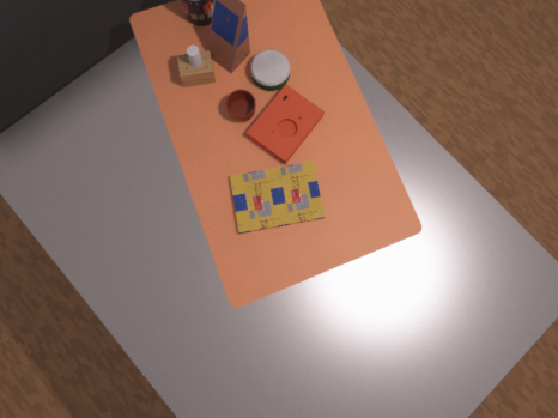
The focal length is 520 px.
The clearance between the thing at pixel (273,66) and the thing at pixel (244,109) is 3.3 cm.
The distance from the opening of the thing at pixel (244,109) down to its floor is 4.0 cm.
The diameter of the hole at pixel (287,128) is 4.2 cm.
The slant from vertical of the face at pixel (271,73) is 90°.
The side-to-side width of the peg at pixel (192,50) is 2.4 cm.
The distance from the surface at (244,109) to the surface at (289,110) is 9.6 cm.
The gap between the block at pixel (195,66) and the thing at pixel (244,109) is 5.6 cm.
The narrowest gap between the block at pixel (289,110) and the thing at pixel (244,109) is 1.2 cm.
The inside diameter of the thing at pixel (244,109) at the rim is 5.6 cm.
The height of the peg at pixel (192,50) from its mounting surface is 4.9 cm.
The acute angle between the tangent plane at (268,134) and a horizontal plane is 0°.
